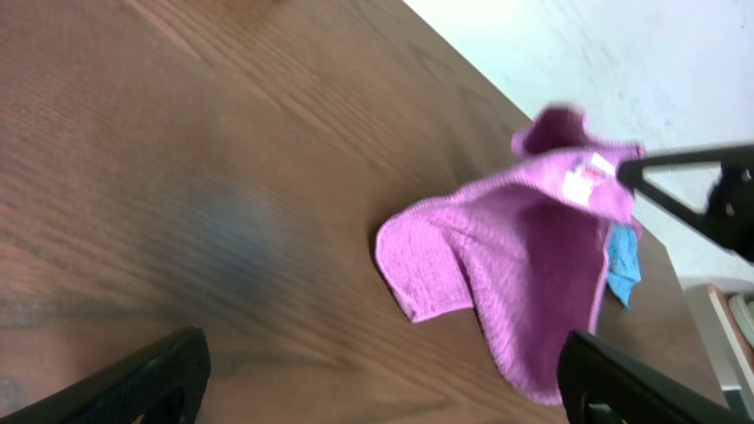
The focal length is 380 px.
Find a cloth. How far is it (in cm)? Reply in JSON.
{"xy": [493, 249], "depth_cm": 36.3}
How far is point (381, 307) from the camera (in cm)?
29.8
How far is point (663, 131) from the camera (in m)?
0.767
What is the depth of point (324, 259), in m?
0.283
